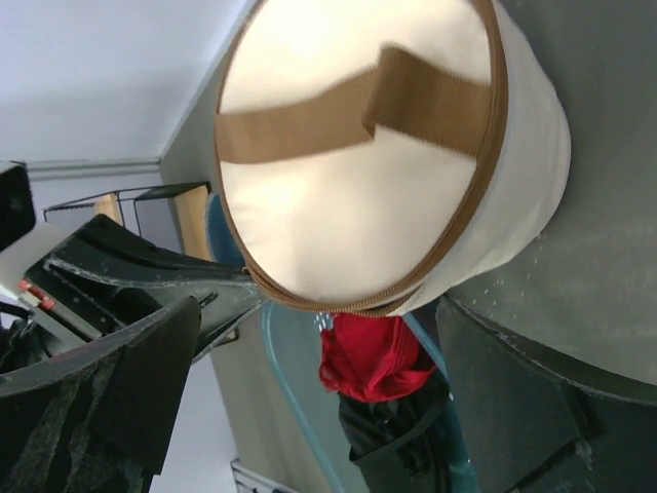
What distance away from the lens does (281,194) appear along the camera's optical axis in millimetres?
206

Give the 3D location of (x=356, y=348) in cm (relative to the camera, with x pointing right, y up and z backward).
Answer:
(2.8, -9.8, -40.0)

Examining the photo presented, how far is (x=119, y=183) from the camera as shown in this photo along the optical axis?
0.930 metres

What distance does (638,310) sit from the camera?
0.257 meters

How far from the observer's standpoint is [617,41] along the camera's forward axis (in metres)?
0.241

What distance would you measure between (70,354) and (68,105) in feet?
2.481

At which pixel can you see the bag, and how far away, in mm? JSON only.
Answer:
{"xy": [359, 175], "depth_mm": 174}

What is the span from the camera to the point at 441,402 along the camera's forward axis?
1.148 feet

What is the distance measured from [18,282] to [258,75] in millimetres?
168

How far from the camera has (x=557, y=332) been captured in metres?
0.299

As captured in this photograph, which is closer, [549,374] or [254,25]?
[549,374]

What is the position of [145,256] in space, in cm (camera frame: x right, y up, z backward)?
(-10.9, -0.4, -23.9)

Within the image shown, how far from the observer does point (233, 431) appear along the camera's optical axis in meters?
0.890

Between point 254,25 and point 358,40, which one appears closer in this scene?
point 358,40

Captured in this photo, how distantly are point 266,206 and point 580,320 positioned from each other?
238 mm

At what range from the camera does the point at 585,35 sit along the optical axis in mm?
253

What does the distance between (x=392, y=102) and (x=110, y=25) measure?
1.847ft

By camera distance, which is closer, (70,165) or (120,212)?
(120,212)
